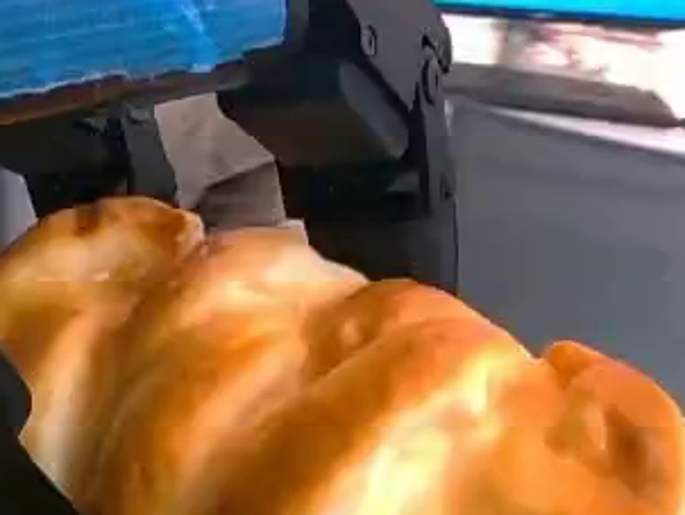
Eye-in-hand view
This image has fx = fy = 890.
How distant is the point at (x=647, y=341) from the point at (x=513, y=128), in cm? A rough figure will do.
29 cm
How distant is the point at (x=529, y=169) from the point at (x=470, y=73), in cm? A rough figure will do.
23 cm
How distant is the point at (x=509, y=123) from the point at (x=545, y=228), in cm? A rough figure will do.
13 cm
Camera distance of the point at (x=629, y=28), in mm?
1209 mm
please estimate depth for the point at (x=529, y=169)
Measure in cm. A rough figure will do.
103 cm
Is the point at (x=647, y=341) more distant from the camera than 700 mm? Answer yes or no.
yes
